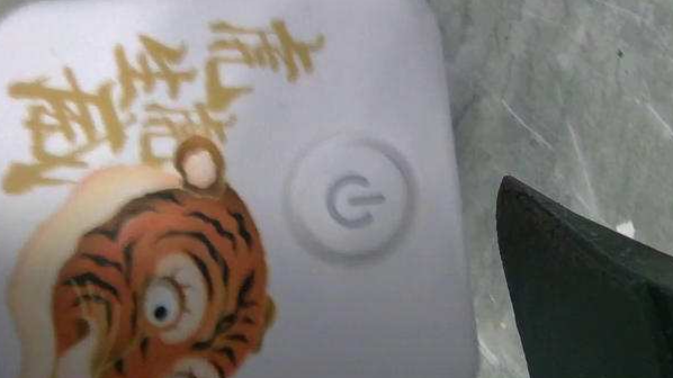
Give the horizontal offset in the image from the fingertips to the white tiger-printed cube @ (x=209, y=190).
Roughly 1.1 centimetres to the left for the white tiger-printed cube @ (x=209, y=190).

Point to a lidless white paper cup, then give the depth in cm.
There isn't a lidless white paper cup in this view.

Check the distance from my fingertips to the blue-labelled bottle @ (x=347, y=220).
I can't answer that: there isn't a blue-labelled bottle in the photo.

